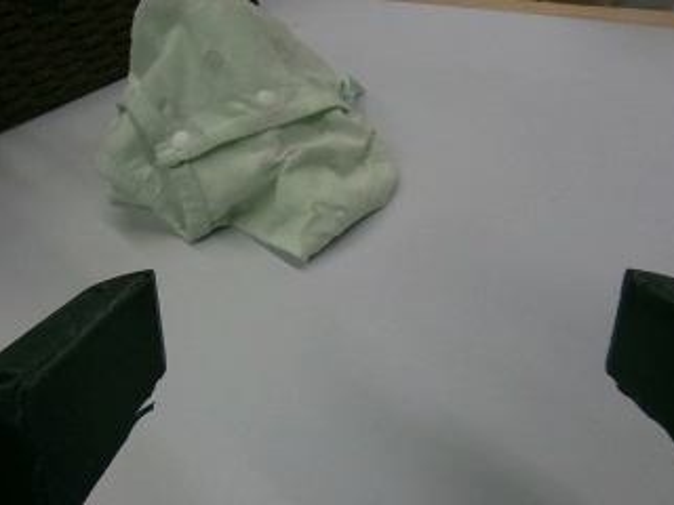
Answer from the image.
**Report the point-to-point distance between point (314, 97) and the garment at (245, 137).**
41 mm.

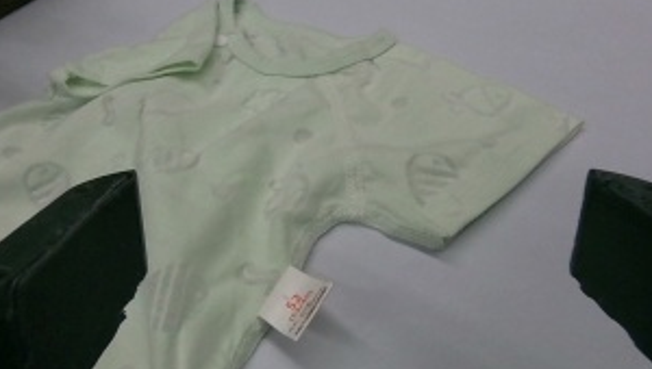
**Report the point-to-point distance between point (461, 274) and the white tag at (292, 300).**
58 mm.

